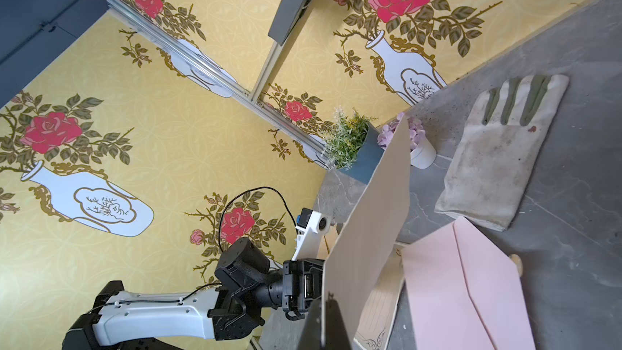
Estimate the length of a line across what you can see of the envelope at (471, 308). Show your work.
True size ~ 14.9 cm
Edge pixels: (412, 318), (523, 300)
Size in the image = sqrt((523 - 412)**2 + (318 - 300)**2) = 112 px
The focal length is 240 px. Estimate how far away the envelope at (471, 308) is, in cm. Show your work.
Depth = focal length * true size / size in the image = 240 * 14.9 / 112 = 31.9 cm
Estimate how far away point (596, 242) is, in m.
0.249
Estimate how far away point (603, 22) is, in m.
0.356
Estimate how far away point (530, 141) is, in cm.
34.8
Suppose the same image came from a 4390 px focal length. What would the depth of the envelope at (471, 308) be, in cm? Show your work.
Depth = focal length * true size / size in the image = 4390 * 14.9 / 112 = 584.0 cm
